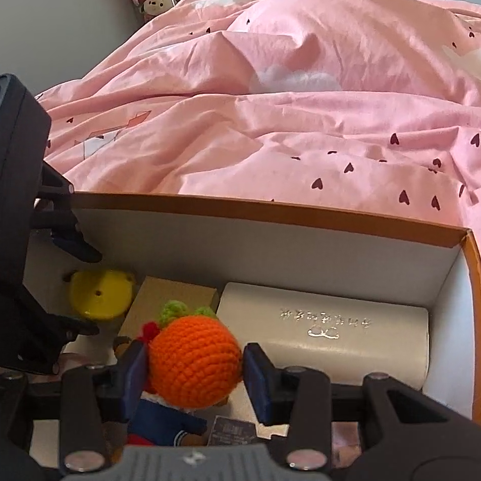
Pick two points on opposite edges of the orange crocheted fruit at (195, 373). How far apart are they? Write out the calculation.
Real size ≈ 3.6 cm
Edges: (195, 315), (195, 408)
Apparent size = 408 - 315 = 93 px
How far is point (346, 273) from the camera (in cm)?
23.7
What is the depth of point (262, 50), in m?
0.465
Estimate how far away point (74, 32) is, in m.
1.470
